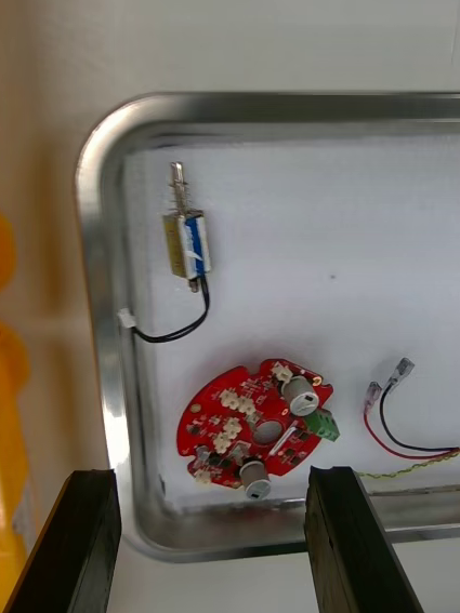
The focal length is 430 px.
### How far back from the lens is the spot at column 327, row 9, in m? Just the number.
0.182

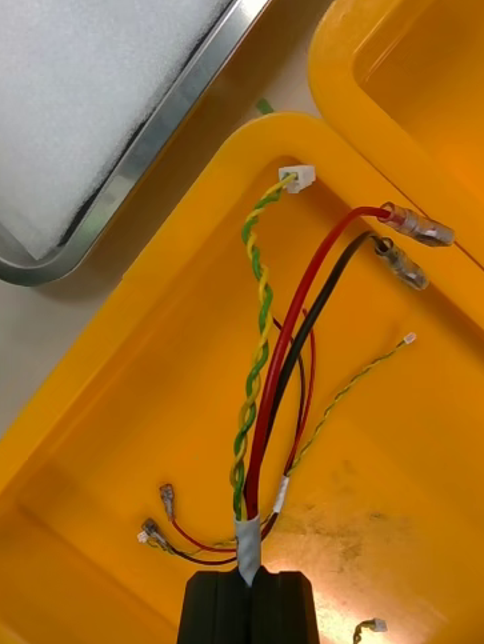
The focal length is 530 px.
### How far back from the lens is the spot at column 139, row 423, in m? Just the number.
0.300

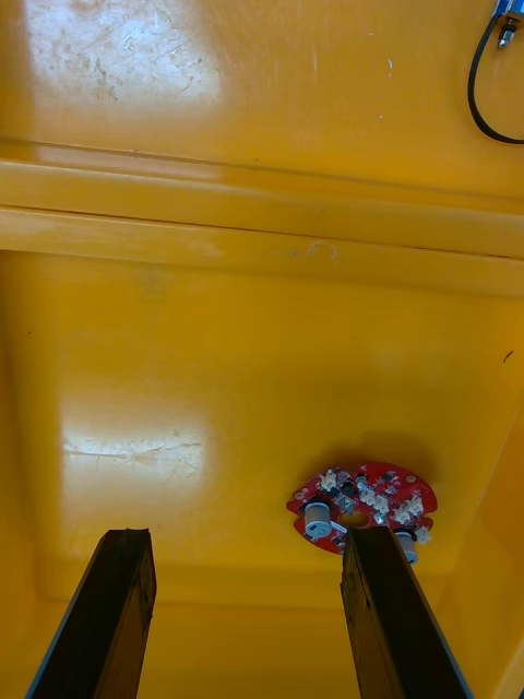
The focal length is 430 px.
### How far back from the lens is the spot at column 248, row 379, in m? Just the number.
0.246

